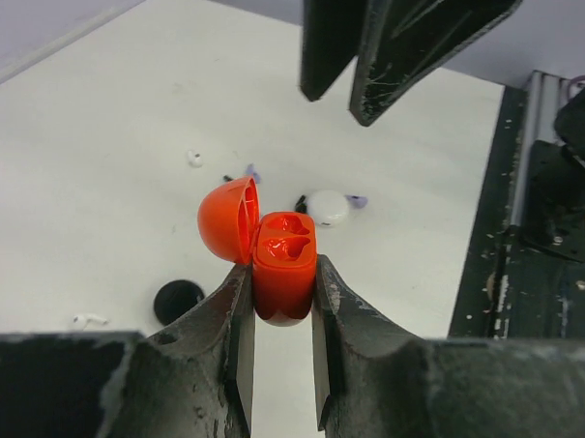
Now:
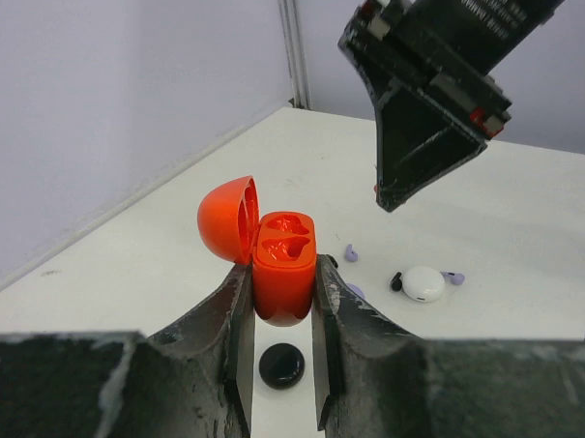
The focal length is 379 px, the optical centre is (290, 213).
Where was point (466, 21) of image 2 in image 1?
moved
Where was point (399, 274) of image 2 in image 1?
[303, 197]
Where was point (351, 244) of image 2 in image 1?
[253, 163]
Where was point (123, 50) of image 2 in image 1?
out of view
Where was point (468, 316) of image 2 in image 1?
[370, 240]
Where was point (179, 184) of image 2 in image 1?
[31, 81]
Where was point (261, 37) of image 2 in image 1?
out of view
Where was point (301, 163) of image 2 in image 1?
[192, 65]
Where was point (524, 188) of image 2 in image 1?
[423, 108]
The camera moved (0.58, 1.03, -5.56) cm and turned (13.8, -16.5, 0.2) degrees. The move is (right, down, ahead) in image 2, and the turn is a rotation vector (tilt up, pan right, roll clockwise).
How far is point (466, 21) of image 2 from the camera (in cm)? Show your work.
In image 1: it moved, so can't triangulate
Depth by eye ≈ 17.9 cm
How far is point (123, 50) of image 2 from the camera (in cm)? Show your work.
In image 1: out of view, so can't triangulate
Depth by eye ≈ 62.7 cm
